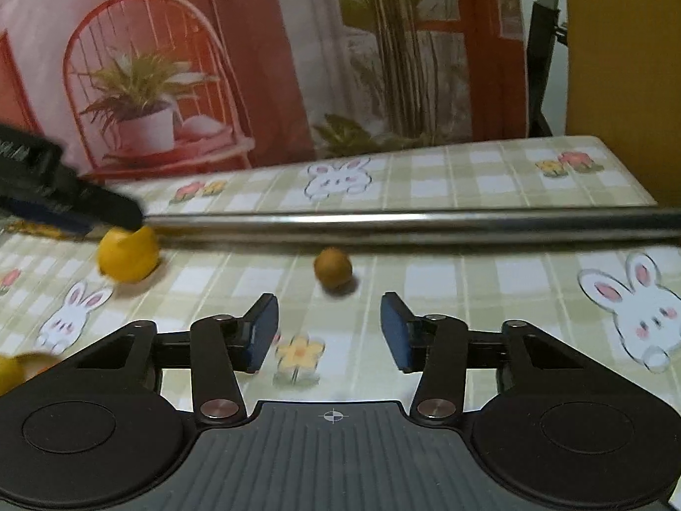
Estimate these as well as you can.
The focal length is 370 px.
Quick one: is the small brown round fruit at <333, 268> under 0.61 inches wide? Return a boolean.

False

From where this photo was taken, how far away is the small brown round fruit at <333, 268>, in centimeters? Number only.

25.0

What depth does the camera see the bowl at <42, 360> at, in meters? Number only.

0.211

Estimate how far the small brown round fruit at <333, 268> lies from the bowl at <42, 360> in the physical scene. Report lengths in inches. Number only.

9.9

